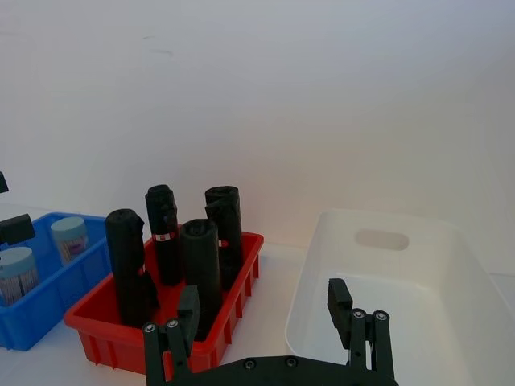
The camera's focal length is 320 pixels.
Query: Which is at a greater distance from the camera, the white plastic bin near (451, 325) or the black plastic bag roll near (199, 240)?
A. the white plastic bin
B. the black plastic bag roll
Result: A. the white plastic bin
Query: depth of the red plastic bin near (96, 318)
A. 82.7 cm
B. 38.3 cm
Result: B. 38.3 cm
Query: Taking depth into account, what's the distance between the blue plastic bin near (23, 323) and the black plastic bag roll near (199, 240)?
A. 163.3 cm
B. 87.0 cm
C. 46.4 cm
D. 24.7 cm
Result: D. 24.7 cm
